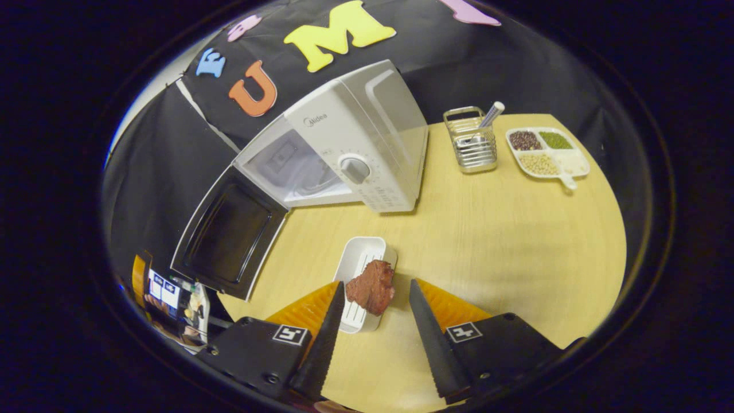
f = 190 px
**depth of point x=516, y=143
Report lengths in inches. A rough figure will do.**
10

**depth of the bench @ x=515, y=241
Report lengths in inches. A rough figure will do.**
7

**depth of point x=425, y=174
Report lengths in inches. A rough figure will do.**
14

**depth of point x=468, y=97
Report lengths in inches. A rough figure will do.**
16

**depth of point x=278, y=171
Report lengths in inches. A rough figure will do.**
19

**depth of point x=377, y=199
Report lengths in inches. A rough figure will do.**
11

